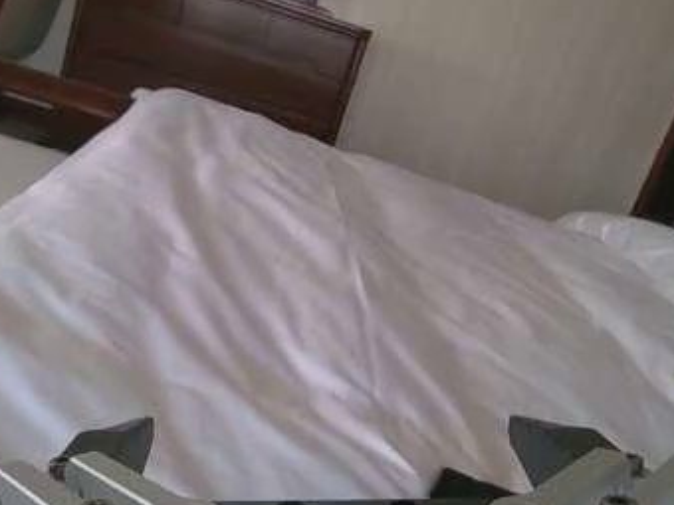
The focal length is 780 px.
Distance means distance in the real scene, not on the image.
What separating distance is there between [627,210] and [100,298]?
12.229ft

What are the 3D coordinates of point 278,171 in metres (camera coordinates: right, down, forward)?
(-0.094, -0.130, 1.252)

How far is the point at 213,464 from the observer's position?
1.572 ft

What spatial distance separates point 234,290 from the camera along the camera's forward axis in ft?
2.487

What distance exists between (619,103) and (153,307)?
3.571 meters

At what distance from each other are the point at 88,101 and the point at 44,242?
1059 mm

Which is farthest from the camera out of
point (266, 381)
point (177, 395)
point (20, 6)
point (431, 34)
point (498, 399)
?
point (431, 34)

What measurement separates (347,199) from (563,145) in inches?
111.92

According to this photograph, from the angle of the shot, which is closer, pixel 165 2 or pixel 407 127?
pixel 165 2

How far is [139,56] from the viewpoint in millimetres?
3110

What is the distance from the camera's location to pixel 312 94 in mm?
3211

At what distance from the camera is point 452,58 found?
3680 millimetres

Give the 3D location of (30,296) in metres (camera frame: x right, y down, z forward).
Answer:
(-0.237, 0.034, 0.591)

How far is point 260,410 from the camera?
568 millimetres

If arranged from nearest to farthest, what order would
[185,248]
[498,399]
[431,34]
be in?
[498,399]
[185,248]
[431,34]

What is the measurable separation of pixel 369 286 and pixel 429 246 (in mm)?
308

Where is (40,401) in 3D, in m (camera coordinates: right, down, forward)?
(-0.179, 0.090, 0.463)

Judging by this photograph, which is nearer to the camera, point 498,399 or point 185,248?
point 498,399

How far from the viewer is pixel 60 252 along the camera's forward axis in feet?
2.258

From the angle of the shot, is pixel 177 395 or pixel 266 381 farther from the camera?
pixel 266 381

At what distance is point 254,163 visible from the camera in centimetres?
127.3

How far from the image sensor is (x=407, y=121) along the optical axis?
3.747 meters

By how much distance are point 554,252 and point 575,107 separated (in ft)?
8.477
